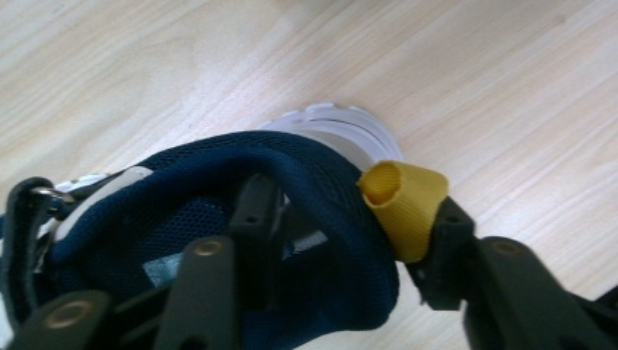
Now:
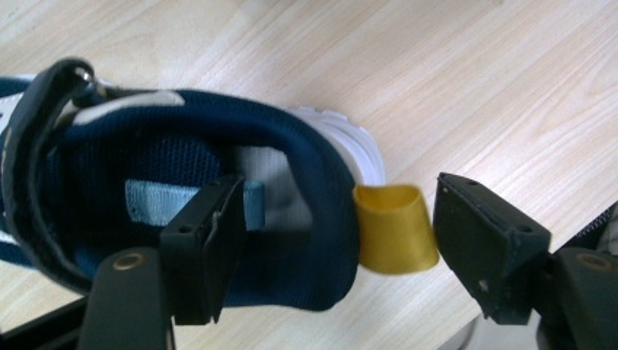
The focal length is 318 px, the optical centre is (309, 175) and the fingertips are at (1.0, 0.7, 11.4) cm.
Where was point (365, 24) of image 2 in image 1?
[414, 37]
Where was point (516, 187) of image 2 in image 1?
[565, 220]
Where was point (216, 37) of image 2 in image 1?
[257, 43]
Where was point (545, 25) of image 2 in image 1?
[611, 47]
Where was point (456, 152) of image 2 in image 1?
[503, 178]
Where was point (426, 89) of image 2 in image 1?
[474, 110]
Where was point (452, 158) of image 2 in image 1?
[497, 184]
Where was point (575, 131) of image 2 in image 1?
out of view
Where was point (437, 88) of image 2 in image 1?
[487, 109]
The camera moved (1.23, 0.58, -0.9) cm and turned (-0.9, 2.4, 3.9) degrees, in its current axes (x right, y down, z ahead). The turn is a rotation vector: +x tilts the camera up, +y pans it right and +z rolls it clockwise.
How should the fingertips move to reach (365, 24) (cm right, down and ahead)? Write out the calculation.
In image 1: (414, 37)
Lens distortion: small
Corrected for the turn = (414, 37) rotated by (0.9, -2.4, -3.9) degrees = (390, 26)
Disparity in x = 390 - 365 = 25 px
Pixels from centre = 390 - 309 = 81 px
Depth = (focal length * move right - pixels from centre * move ahead) / disparity = (318 * 1.23 - 81 * (-0.9)) / 25 = (391.14 - (-72.9)) / 25 = 464.04 / 25 = 18.6 cm
Right of the camera = (x - centre x) * depth / focal length = (365 - 309) * 18.6 / 318 = 3.3 cm
Down from the camera = (y - centre y) * depth / focal length = (24 - 175) * 18.6 / 318 = -8.8 cm
Offset = (right, down, depth) - fingertips = (3.3, -8.8, 18.6) - (1.0, 0.7, 11.4) = (2.3, -9.5, 7.2) cm
If I closed now, would that point be between the fingertips? no
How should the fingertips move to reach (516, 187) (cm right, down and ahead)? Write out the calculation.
In image 1: (565, 220)
Lens distortion: small
Corrected for the turn = (565, 220) rotated by (0.9, -2.4, -3.9) degrees = (546, 197)
Disparity in x = 546 - 516 = 30 px
Pixels from centre = 546 - 309 = 237 px
Depth = (focal length * move right - pixels from centre * move ahead) / disparity = (318 * 1.23 - 237 * (-0.9)) / 30 = (391.14 - (-213.3)) / 30 = 604.44 / 30 = 20.1 cm
Right of the camera = (x - centre x) * depth / focal length = (516 - 309) * 20.1 / 318 = 13.1 cm
Down from the camera = (y - centre y) * depth / focal length = (187 - 175) * 20.1 / 318 = 0.8 cm
Offset = (right, down, depth) - fingertips = (13.1, 0.8, 20.1) - (1.0, 0.7, 11.4) = (12.1, 0.1, 8.7) cm
If I closed now, would that point be between the fingertips? no
